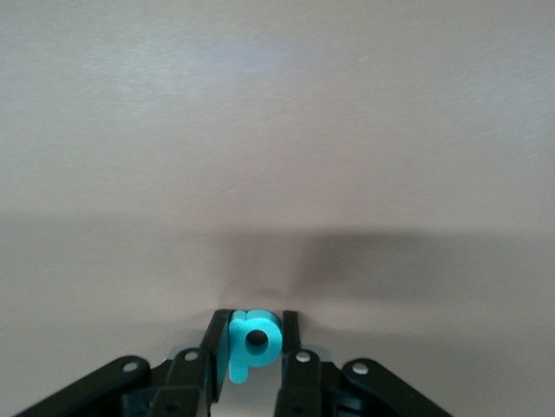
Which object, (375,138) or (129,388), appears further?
(375,138)

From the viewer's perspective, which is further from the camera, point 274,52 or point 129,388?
point 274,52

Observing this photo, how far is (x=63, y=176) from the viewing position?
6.03 inches

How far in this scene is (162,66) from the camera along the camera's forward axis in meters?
0.15

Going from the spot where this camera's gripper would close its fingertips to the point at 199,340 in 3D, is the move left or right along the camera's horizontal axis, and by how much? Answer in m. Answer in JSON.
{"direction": "left", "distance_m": 0.028}

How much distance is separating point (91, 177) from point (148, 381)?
0.09 metres

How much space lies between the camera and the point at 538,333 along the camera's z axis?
0.16 m

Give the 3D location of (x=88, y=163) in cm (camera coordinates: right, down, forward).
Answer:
(-8.7, -2.1, 15.2)

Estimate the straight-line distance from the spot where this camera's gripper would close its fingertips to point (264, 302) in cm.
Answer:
1.7

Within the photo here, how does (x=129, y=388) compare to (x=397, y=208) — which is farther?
(x=397, y=208)

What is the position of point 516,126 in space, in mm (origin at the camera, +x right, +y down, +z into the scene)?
(103, -36, 145)

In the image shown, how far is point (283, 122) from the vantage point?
14.7 centimetres

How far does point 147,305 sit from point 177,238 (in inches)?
1.43

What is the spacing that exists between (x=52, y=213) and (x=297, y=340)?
0.414 feet

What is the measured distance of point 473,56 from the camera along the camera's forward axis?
0.466 feet

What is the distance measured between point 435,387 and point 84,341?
6.81 inches

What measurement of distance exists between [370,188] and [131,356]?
0.12 metres

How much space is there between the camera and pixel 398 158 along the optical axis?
0.486ft

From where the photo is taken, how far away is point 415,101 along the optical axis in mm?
145

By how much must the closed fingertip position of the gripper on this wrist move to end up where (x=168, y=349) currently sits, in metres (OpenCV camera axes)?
(-0.043, 0.008, -0.001)

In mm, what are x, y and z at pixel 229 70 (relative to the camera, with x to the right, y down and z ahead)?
(-22, -60, 145)

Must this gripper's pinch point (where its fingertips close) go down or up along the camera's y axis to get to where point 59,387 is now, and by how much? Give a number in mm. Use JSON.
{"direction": "down", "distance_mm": 29}

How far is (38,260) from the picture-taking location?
15.8 cm

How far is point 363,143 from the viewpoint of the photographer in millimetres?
148

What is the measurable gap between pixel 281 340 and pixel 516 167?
12.8 centimetres
